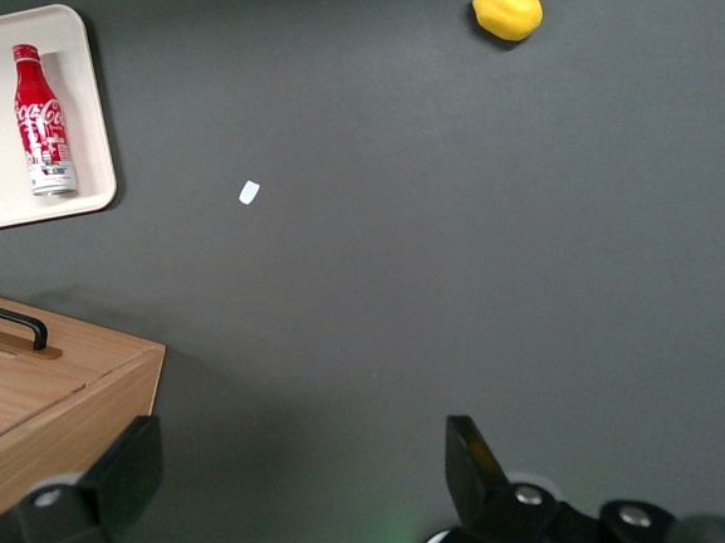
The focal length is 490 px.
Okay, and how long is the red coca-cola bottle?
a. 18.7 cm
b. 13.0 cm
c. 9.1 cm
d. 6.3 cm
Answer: a
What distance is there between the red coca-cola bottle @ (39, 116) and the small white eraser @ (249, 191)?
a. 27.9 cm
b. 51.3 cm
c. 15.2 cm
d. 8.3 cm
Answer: a
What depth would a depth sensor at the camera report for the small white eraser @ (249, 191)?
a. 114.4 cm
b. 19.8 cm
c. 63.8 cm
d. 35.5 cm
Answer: c
